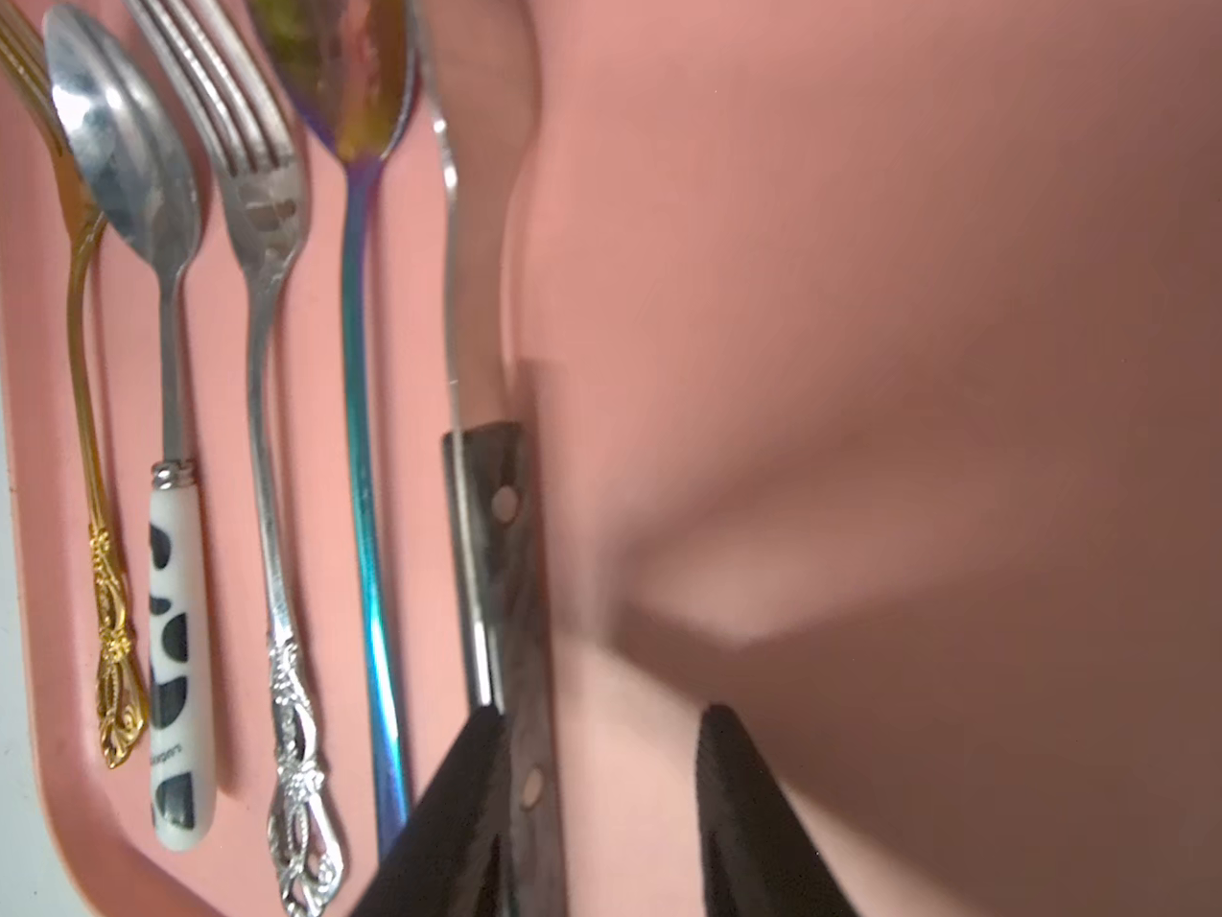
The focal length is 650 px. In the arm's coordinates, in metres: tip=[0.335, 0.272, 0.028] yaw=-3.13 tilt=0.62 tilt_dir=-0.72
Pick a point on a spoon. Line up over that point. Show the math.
Spoon: pixel (126, 144)
Going straight down, the gripper lands at: (642, 690)
Gap right in the image ≈ -0.118 m
Gap up in the image ≈ 0.093 m
Image right, in the arm's axes = (cos(yaw), sin(yaw)) = (cos(-3.13), sin(-3.13)) = (-1.000, -0.012)
Image up, in the arm's axes = (-sin(yaw), cos(yaw)) = (0.012, -1.000)
Move = gap right × image right + gap up × image up = -0.118 × (-1.000, -0.012) + 0.093 × (0.012, -1.000) = (0.119, -0.092) m
New position = tip + move = (0.335, 0.272) + (0.119, -0.092) = (0.454, 0.180) m
Distance to move = √(0.119² + (-0.092)²) = 0.150 m
Lined up to begin with (within 0.02 m)? 0.150 ≥ 0.02, so no
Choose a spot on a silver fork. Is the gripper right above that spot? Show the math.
Silver fork: pixel (170, 0)
Going straight down, the gripper lands at: (642, 690)
Gap right in the image ≈ -0.100 m
Gap up in the image ≈ 0.118 m
Image right, in the arm's axes = (cos(yaw), sin(yaw)) = (cos(-3.13), sin(-3.13)) = (-1.000, -0.012)
Image up, in the arm's axes = (-sin(yaw), cos(yaw)) = (0.012, -1.000)
Move = gap right × image right + gap up × image up = -0.100 × (-1.000, -0.012) + 0.118 × (0.012, -1.000) = (0.101, -0.117) m
New position = tip + move = (0.335, 0.272) + (0.101, -0.117) = (0.436, 0.155) m
Distance to move = √(0.101² + (-0.117)²) = 0.155 m
Lined up (within 0.02 m)? 0.155 ≥ 0.02, so no
